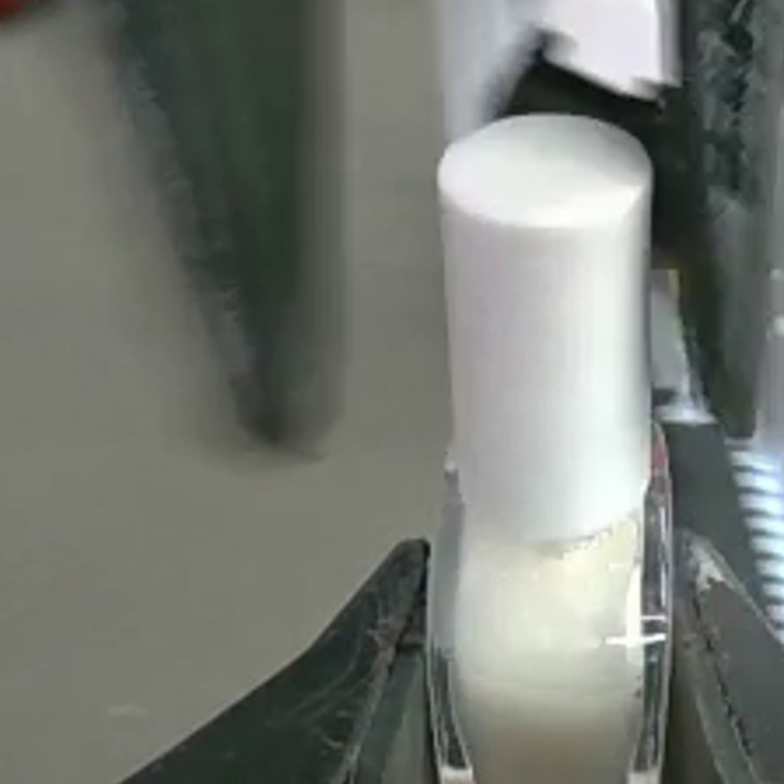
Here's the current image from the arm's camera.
Centring the white cap seen at (547, 194) horizontally in the photo means moving it to the left.
To be in the horizontal centre of the wrist-camera image, the bottle would need to be nudged to the left.
For the bottle versus the white cap seen at (547, 194) in the camera frame, the vertical direction is down.
